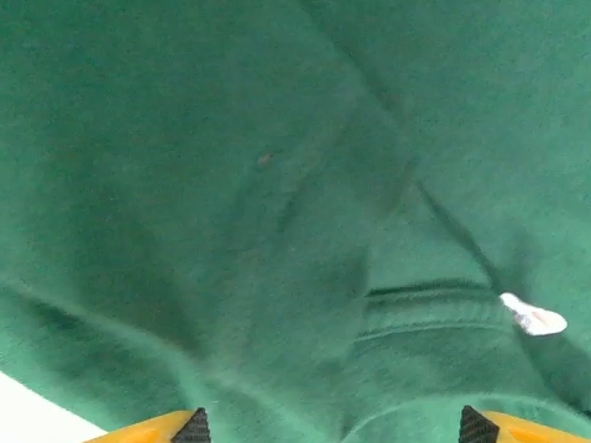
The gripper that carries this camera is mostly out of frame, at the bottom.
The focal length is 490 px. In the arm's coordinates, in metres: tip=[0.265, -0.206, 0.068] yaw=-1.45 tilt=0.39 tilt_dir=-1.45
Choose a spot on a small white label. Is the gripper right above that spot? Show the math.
Small white label: at (533, 319)
Spot straight below the gripper: (283, 343)
Gap right in the image ~ 0.086 m
Gap up in the image ~ -0.017 m (measured in the arm's xy plane; from this camera angle, the point appears above the landing spot)
Image right, in the arm's axes = (cos(yaw), sin(yaw)) = (cos(-1.45), sin(-1.45)) = (0.121, -0.993)
Image up, in the arm's axes = (-sin(yaw), cos(yaw)) = (0.993, 0.121)
Move = gap right * image right + gap up * image up = 0.086 * (0.121, -0.993) + (-0.017) * (0.993, 0.121) = (-0.006, -0.087) m
Goal = tip + move = (0.265, -0.206) + (-0.006, -0.087) = (0.259, -0.293) m
Distance to move = sqrt((-0.006)**2 + (-0.087)**2) = 0.087 m
Lined up (within 0.02 m)? 0.087 >= 0.02, so no
